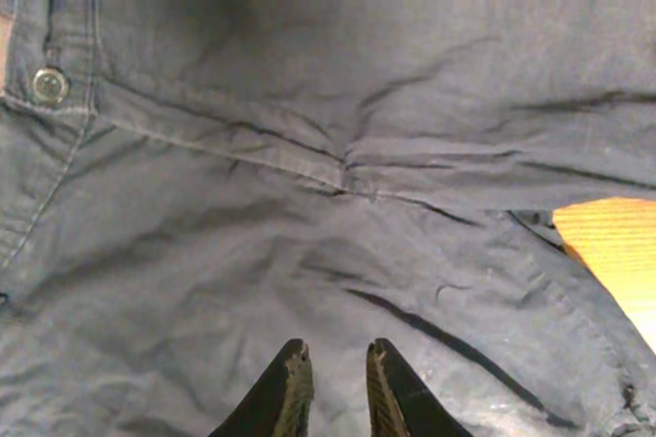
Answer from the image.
**Question:** I'd like the distance from the camera to the button. Answer in centimetres.
**Answer:** 20.6

**Question:** What does the button measure across? Answer in centimetres.
**Answer:** 1.8

